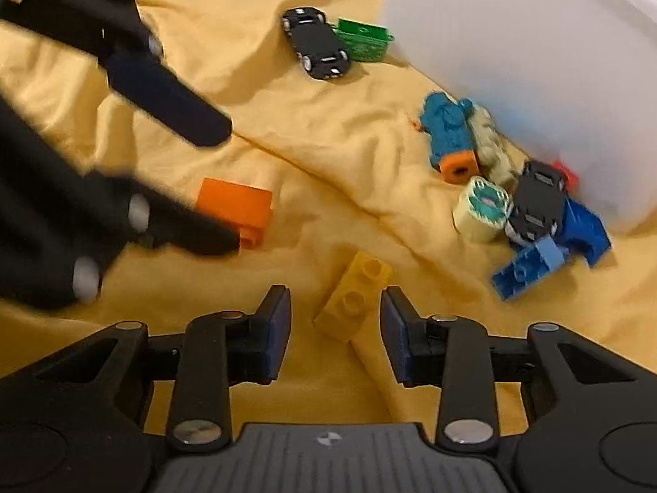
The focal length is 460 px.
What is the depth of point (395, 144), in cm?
26.0
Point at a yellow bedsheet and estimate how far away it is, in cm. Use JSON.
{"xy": [339, 154], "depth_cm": 24.3}
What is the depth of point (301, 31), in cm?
29.4
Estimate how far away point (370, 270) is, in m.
0.190
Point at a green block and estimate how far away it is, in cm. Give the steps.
Position in the image: (367, 41)
Endpoints: (338, 37), (386, 47)
Size in the image = √((386 - 338)² + (47 - 37)²) = 49 px
True size ≈ 3.3 cm
Depth = focal length × true size / size in the image = 460 × 3.3 / 49 = 31.0 cm
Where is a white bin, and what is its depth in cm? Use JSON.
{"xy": [590, 61], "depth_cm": 22.7}
